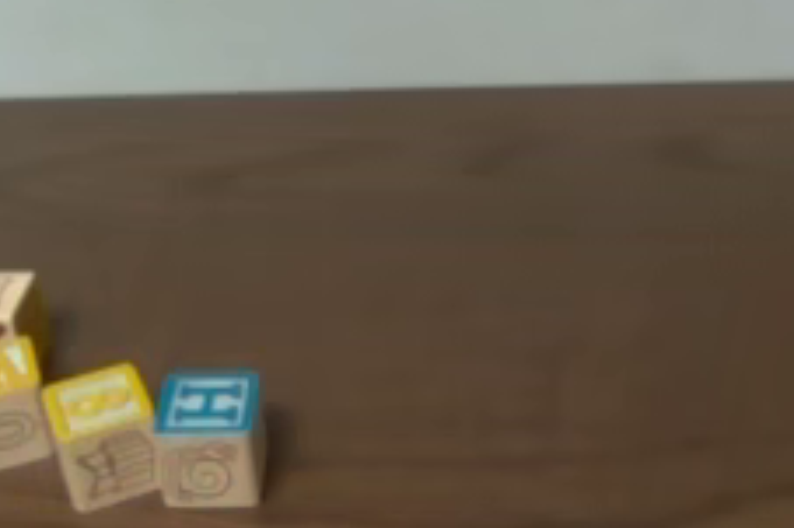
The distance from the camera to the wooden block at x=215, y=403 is 0.341 metres.
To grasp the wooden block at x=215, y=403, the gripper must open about 0.030 metres.
